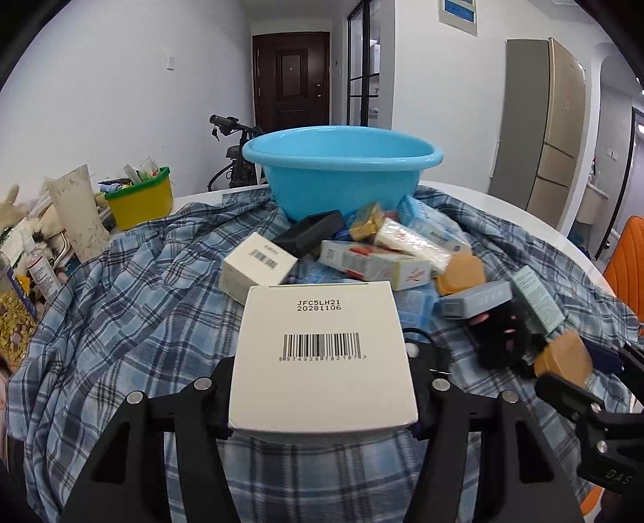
(1) How much extra distance from the camera does the empty light-blue plastic basin @ (342, 173) have compared with the black barcode @ (322, 354)?
Solution: About 0.174 m.
(2) How much extra distance from the camera does the spot at (266, 129) have compared with the spot at (164, 120)?
Solution: About 2.647 m.
(3) How much extra distance from the camera does the spot at (112, 248) have compared with the spot at (316, 479)?
Solution: About 0.152 m.
(4) How much extra distance from the camera does the spot at (423, 239) have compared with the spot at (320, 376)?
Solution: About 0.149 m.
(5) how far away is the spot at (368, 414) from the camera in this shot
Solution: About 0.064 m.
